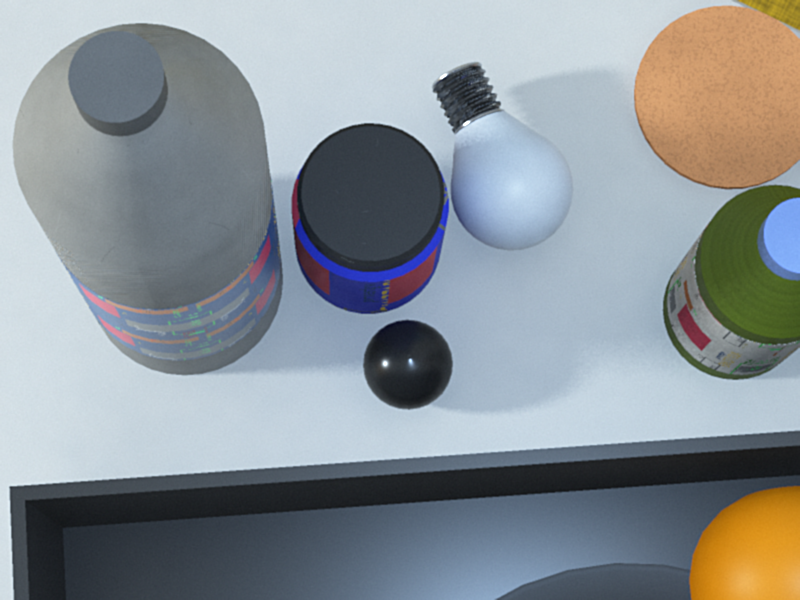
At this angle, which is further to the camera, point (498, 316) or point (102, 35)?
point (498, 316)

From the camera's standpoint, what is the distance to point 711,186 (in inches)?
39.20

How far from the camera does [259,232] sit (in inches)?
31.86

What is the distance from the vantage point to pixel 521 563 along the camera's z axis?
0.96 metres

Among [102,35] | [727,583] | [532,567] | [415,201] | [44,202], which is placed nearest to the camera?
[102,35]

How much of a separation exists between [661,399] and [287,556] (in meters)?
0.18

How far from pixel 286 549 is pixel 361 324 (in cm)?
10.7

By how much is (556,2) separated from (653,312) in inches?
6.04

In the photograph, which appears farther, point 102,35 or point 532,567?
point 532,567

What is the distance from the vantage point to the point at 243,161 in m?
0.74

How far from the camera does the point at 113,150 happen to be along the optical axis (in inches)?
27.59

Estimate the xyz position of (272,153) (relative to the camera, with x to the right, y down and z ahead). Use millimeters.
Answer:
(-59, -67, 995)

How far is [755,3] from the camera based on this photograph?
173.0cm

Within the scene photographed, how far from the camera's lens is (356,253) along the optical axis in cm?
88.7

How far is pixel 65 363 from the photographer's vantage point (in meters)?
0.97

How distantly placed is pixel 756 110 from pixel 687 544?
0.20 meters

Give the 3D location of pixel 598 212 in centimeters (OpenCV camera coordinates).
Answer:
(9.1, -4.0, 99.4)

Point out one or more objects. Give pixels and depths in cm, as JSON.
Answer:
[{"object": "bulb", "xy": [501, 166], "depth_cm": 94.1}, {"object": "jar", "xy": [369, 218], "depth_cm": 89.0}]
